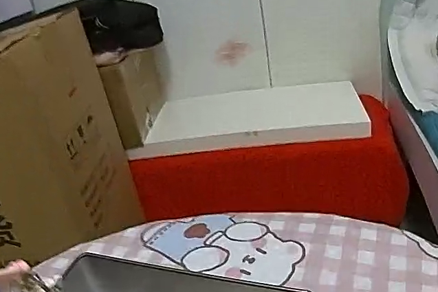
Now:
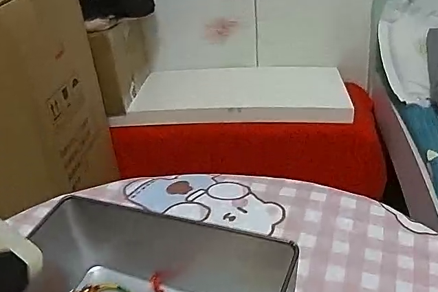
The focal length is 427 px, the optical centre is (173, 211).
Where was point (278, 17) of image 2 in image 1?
[287, 35]
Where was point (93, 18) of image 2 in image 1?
[102, 52]
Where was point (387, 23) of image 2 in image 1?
[396, 31]
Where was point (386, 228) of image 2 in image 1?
[409, 258]
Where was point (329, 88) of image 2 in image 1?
[344, 103]
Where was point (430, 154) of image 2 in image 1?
out of view
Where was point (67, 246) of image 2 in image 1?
out of view
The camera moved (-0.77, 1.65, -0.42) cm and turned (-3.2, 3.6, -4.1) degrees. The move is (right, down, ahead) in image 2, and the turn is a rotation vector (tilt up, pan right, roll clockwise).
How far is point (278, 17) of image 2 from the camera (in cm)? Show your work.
Same point in image 1: (287, 35)
Lens distortion: too large to triangulate
Estimated depth ≈ 120.2 cm
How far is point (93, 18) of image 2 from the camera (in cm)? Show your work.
Same point in image 1: (102, 52)
Lens distortion: too large to triangulate
Estimated depth ≈ 102.5 cm
